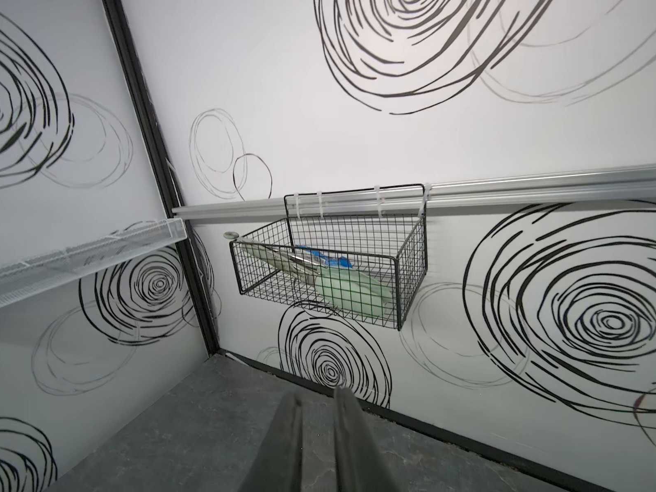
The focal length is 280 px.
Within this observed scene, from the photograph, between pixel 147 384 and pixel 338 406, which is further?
pixel 147 384

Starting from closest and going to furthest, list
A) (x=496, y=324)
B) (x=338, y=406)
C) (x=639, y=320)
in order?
1. (x=338, y=406)
2. (x=639, y=320)
3. (x=496, y=324)

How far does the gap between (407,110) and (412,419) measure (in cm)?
54.0

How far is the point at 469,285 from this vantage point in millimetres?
450

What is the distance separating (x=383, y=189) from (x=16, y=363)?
77.0 cm

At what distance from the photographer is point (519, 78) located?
0.338 m

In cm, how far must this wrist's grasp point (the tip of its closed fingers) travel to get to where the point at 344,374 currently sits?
60.5

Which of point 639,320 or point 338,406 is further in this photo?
point 639,320

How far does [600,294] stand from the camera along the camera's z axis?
0.369 metres

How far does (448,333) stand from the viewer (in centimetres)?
49.4

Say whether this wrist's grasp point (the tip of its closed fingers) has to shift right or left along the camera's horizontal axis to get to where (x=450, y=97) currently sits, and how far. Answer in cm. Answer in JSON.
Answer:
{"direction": "right", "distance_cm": 17.0}

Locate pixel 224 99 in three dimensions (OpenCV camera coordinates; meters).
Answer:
(-0.222, -0.294, 0.580)

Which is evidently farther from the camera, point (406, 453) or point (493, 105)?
point (406, 453)

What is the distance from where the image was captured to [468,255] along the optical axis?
436 mm

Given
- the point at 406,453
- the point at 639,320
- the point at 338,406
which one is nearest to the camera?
the point at 338,406

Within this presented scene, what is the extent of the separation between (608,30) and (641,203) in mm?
176

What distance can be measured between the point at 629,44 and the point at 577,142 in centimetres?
9.0

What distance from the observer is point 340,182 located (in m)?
0.503

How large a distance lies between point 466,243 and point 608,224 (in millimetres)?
153

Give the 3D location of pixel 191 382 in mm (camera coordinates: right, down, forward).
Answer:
(-367, 344, 725)

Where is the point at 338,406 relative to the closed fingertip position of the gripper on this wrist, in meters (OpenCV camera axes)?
(0.008, -0.003, -0.008)

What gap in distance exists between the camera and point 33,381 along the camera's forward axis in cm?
54.1

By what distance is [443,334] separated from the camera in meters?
0.500

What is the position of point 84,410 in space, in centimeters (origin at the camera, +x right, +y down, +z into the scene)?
(-56.3, 35.6, 61.3)

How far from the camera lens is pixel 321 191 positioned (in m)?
0.485

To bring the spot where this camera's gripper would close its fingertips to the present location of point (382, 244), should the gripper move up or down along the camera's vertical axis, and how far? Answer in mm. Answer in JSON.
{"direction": "up", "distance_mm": 53}

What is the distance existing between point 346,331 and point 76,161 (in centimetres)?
70.5
